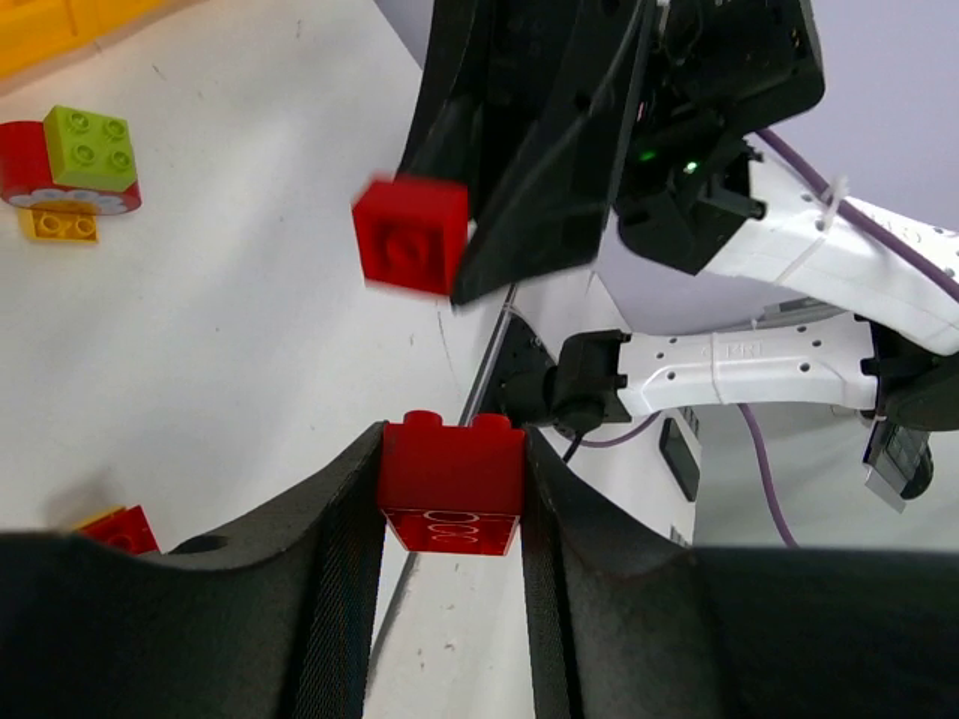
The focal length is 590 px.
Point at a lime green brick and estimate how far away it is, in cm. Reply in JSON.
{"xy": [87, 143], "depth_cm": 28.2}
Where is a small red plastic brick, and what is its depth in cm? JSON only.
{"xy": [411, 220], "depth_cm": 18.1}
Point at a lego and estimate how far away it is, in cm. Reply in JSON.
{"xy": [27, 186], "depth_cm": 28.5}
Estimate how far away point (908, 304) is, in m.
0.36
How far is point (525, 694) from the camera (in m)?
0.59
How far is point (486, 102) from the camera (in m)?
0.23
